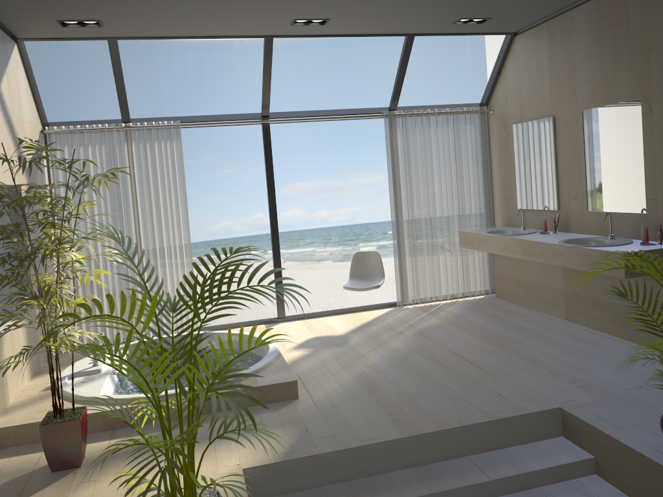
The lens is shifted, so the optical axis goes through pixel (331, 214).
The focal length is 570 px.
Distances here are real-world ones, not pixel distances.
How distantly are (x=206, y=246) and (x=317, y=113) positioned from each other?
1053 centimetres

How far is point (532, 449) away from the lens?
126 inches

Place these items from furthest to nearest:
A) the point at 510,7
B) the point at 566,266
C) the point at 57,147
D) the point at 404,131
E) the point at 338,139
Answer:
the point at 338,139 → the point at 404,131 → the point at 57,147 → the point at 510,7 → the point at 566,266

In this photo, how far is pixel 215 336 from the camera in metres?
5.05

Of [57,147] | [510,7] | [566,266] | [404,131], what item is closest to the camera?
[566,266]

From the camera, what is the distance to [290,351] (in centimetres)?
484

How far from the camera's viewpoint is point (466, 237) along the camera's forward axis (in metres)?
6.02

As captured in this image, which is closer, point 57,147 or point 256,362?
point 256,362

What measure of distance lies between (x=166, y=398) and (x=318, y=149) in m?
14.4

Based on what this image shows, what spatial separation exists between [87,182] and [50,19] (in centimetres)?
172

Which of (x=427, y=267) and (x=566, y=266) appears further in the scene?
(x=427, y=267)

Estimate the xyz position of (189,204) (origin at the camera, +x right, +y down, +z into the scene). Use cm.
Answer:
(-387, -27, 1559)

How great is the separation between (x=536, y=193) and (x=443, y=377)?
246 centimetres

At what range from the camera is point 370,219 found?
1641 centimetres

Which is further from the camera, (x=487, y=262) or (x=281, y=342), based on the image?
(x=487, y=262)

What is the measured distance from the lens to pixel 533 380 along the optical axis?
3767 millimetres

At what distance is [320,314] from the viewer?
6.02 m

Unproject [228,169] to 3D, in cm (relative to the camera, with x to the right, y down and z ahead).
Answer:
(-284, -123, 1587)

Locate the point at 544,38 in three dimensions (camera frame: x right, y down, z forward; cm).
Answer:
(197, -163, 532)

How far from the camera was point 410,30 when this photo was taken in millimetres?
5332

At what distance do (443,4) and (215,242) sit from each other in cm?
1223

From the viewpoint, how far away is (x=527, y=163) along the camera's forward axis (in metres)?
5.71

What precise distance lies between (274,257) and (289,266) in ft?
34.5
